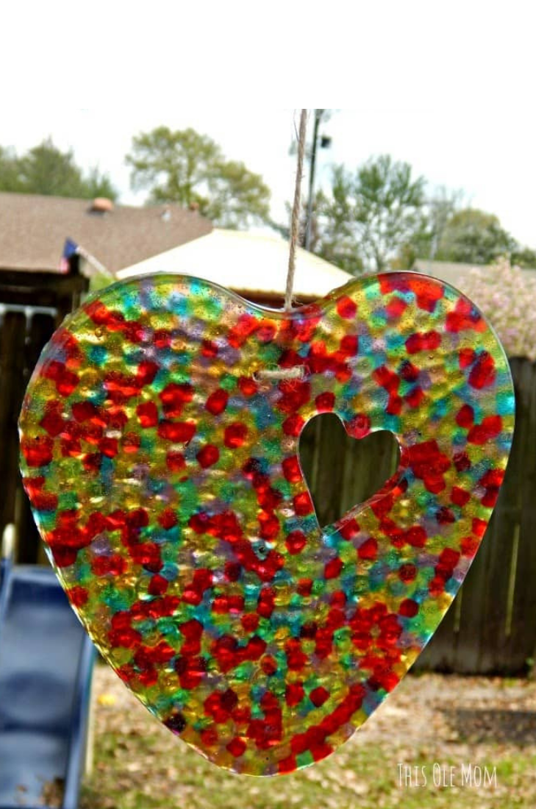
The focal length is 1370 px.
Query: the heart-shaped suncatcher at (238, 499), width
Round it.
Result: That'd be about 0.22 meters.
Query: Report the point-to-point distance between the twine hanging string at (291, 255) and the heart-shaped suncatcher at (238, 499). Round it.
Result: Just about 0.11 meters.
